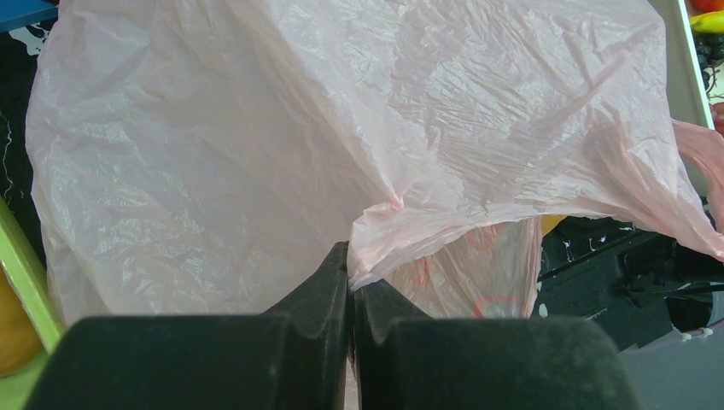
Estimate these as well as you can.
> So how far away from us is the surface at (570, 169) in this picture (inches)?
Around 5.9 in.
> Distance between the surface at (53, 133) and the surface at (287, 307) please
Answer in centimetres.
It's about 25.3 cm.
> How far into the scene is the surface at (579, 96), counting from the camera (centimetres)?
15.7 cm from the camera.
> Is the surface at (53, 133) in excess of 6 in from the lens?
Yep
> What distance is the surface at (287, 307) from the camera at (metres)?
Estimated at 0.084 m.
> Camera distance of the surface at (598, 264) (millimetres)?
Somewhere near 442 mm.
